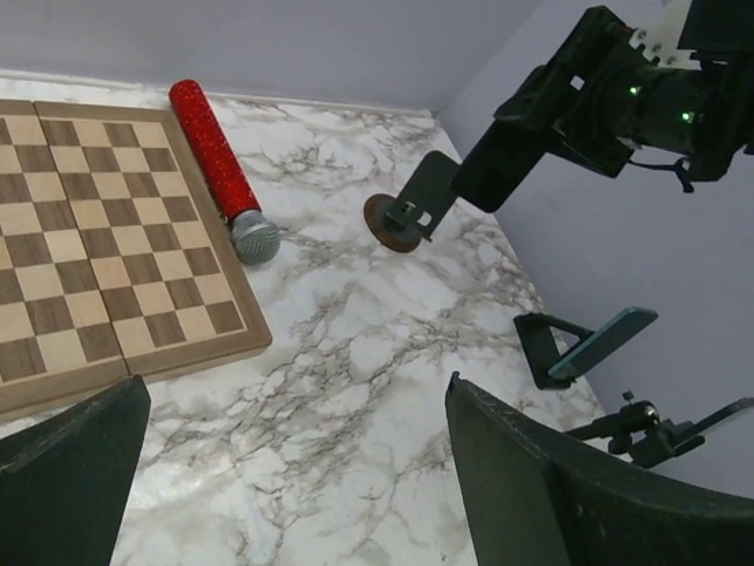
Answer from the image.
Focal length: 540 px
- Which answer, right or left, is the mistaken side of the gripper where the red microphone sits in the camera view? Answer in JSON.
- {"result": "right"}
- Is it true that the red microphone is anywhere but the right half of the image? Answer in JSON.
- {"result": "yes"}
- Going by the picture, should the wooden chessboard at (56, 260) be shifted left or right to make it more off-centre? Answer in JSON.
- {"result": "left"}
